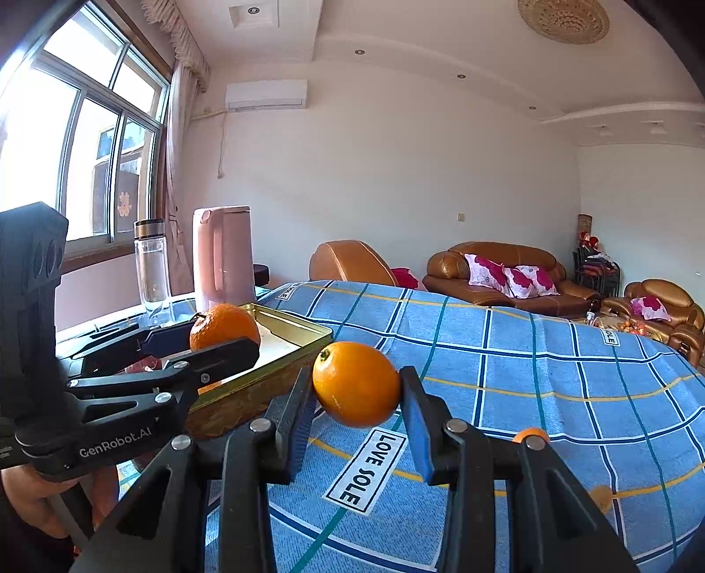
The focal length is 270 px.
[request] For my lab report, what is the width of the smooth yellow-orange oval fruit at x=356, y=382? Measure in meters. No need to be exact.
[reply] Around 0.03 m
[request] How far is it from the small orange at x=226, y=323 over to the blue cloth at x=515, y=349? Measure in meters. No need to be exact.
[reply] Around 0.37 m
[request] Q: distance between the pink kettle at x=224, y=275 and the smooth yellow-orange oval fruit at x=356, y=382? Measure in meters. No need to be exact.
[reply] Around 0.46 m
